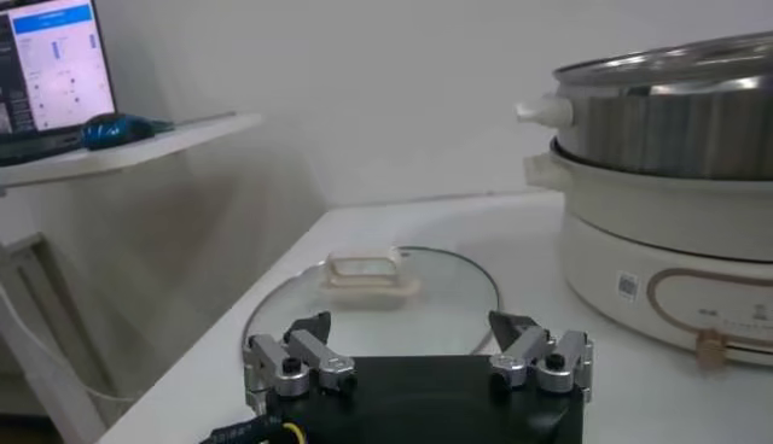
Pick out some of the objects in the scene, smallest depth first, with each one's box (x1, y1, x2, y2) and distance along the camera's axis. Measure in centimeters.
stainless steel steamer pot: [517, 33, 773, 181]; 24.5 cm
white electric cooker: [516, 34, 773, 367]; 27.4 cm
glass pot lid: [554, 31, 773, 89]; 42.0 cm
glass pot lid: [245, 246, 500, 356]; 44.9 cm
blue computer mouse: [81, 113, 173, 150]; 45.2 cm
black laptop: [0, 0, 115, 166]; 74.4 cm

